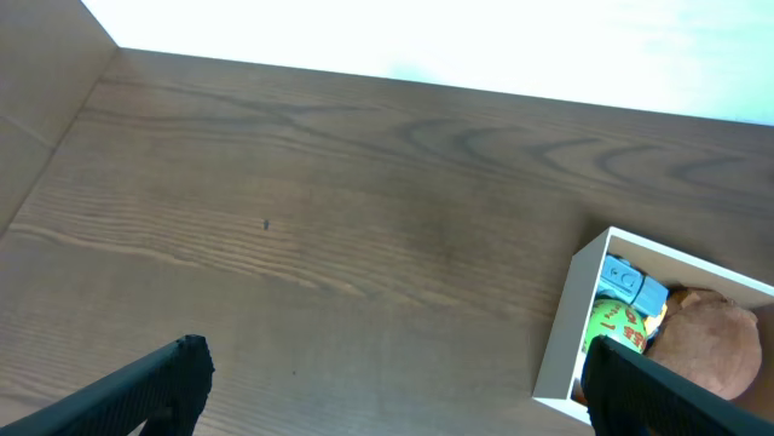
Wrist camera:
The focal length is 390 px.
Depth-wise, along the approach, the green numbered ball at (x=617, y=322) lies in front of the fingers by 23.2 cm.
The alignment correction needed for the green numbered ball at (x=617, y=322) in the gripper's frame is 22.6 cm right and 19.1 cm down.
